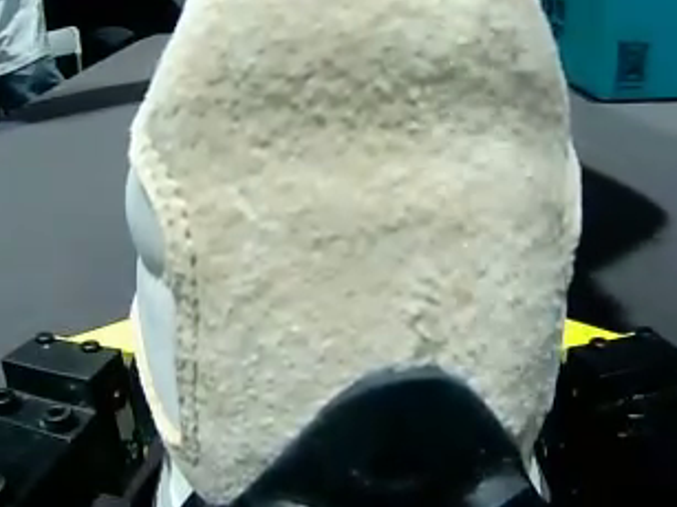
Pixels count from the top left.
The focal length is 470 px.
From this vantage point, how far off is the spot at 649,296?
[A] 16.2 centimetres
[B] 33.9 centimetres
A
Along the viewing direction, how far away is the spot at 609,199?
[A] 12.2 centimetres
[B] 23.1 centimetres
B
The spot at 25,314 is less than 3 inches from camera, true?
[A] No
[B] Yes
A
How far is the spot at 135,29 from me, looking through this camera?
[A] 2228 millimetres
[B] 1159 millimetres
A
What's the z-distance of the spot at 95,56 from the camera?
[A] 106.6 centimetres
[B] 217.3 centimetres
B
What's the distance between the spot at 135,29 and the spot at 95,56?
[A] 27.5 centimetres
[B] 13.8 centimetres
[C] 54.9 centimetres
A
